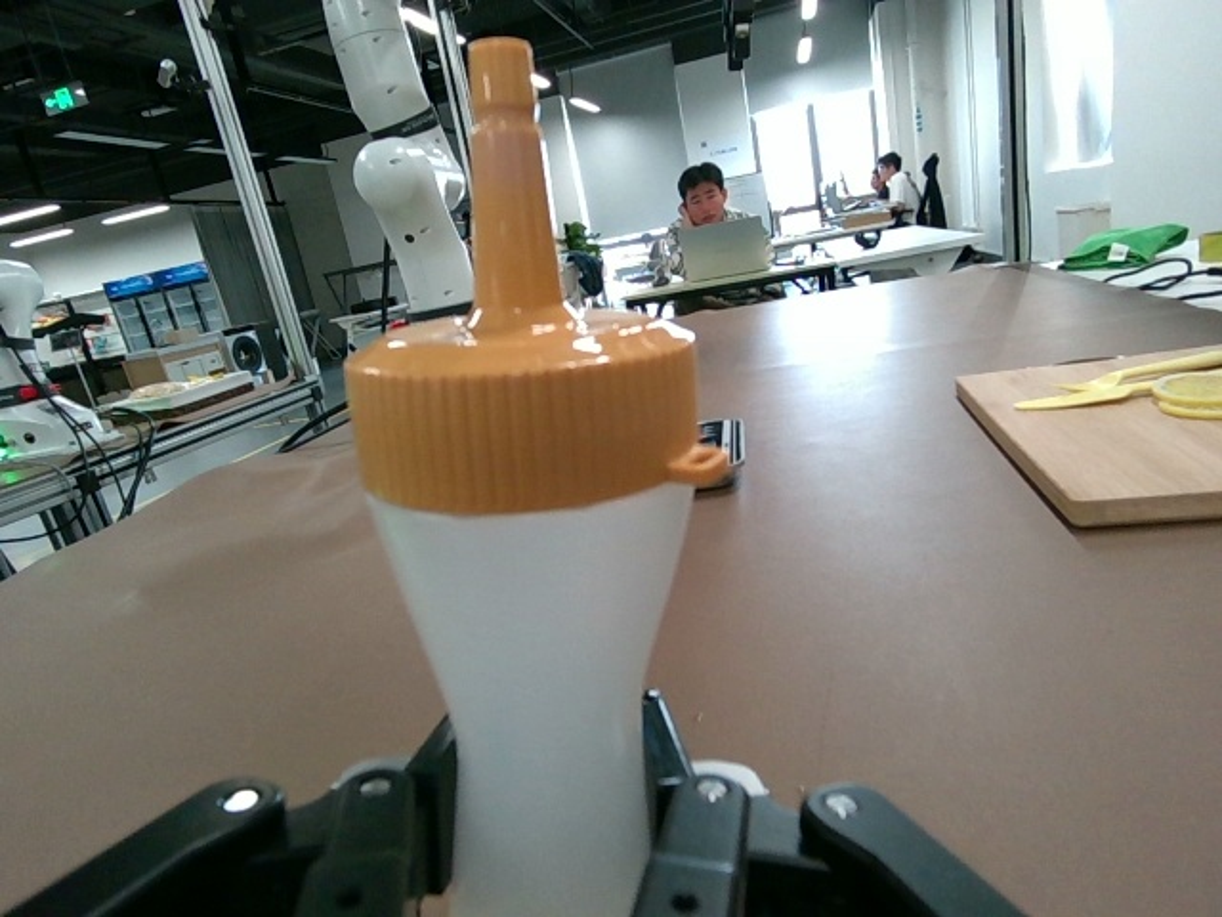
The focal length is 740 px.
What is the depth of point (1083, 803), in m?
0.233
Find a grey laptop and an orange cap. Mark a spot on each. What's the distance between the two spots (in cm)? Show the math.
Grey laptop: pixel (718, 249), depth ≈ 272.9 cm
Orange cap: pixel (520, 405), depth ≈ 8.8 cm
Difference in the image plane ≈ 87.2 cm
Depth difference = 272.9 − 8.8 = 264.1 cm
Distance = √(difference in the image plane² + depth difference²) = √(87.2² + 264.1²) = 278.1 cm
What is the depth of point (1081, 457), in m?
0.456
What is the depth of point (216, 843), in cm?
10.3
